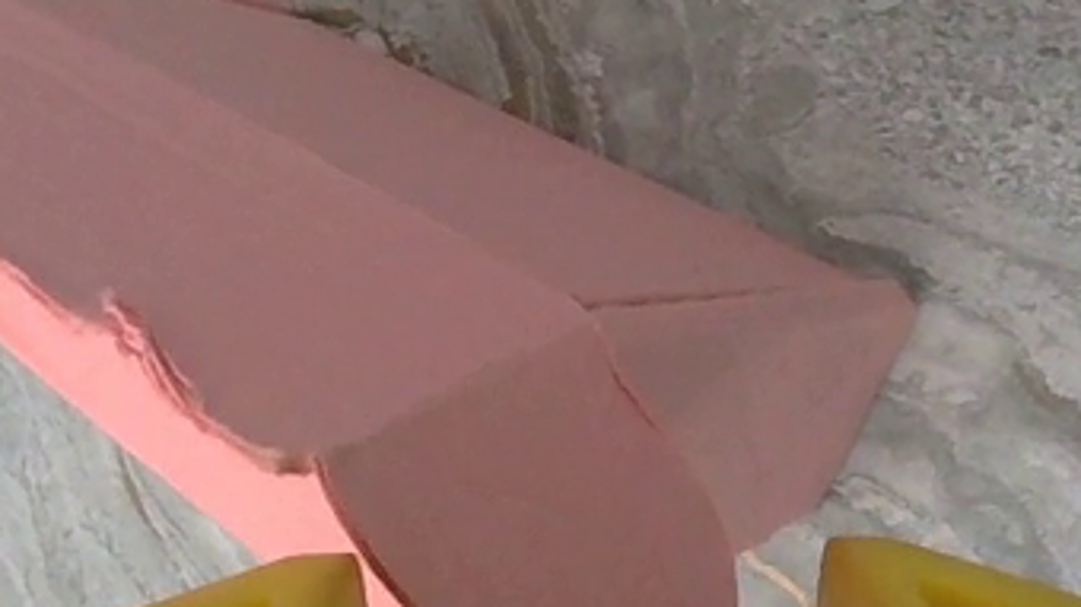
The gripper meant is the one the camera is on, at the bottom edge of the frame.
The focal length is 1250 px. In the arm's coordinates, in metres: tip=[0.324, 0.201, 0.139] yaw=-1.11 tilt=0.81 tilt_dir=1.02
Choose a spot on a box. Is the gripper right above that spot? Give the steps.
Box: at (259, 230)
Going straight down, the gripper lands at: (613, 598)
Error right in the image ≈ -0.039 m
Error up in the image ≈ 0.033 m
Image right, in the arm's axes = (cos(yaw), sin(yaw)) = (cos(-1.11), sin(-1.11)) = (0.445, -0.896)
Image up, in the arm's axes = (-sin(yaw), cos(yaw)) = (0.896, 0.445)
Move = error right * image right + error up * image up = -0.039 * (0.445, -0.896) + 0.033 * (0.896, 0.445) = (0.012, 0.050) m
Goal = tip + move = (0.324, 0.201) + (0.012, 0.050) = (0.336, 0.251) m
Length of the move = sqrt(0.012^2 + 0.050^2) = 0.051 m
Lined up (within 0.02 m)? 0.051 >= 0.02, so no
